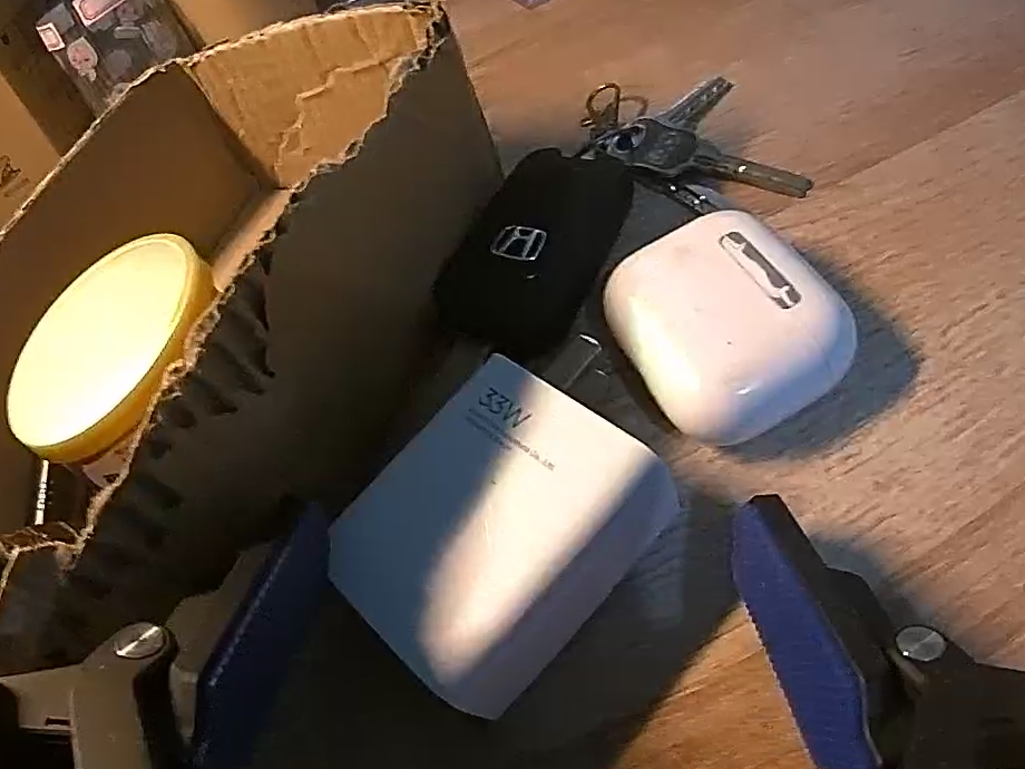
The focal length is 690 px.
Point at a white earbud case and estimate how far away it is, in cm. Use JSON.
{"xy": [726, 333], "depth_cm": 13.3}
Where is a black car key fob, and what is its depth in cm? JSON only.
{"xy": [537, 250], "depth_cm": 17.0}
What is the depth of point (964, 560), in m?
0.11
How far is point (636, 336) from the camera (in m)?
0.14
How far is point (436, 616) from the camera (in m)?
0.11
